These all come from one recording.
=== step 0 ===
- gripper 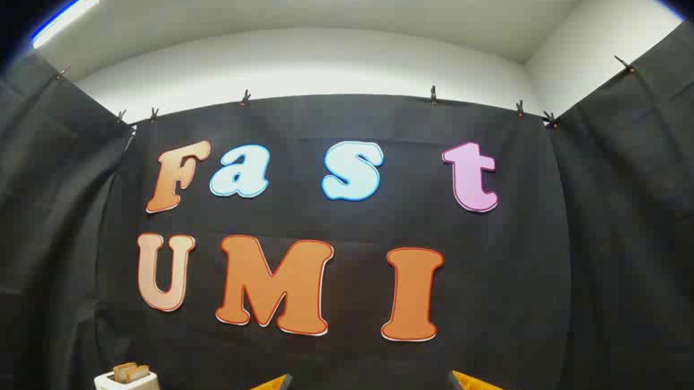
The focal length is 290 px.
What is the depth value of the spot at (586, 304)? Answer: 60.6 cm
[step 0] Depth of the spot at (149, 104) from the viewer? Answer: 137.4 cm
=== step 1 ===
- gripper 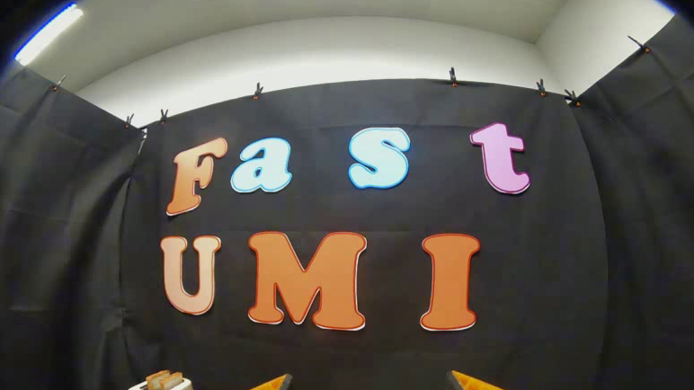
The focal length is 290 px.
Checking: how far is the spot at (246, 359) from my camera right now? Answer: 71.2 cm
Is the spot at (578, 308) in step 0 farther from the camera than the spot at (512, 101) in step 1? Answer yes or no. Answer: no
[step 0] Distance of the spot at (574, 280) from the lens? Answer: 69.7 cm
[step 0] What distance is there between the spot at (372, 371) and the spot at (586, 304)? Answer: 68.9 cm
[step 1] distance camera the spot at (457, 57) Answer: 121.7 cm
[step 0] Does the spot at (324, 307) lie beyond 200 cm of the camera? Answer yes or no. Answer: no
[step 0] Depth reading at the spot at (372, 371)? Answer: 64.7 cm
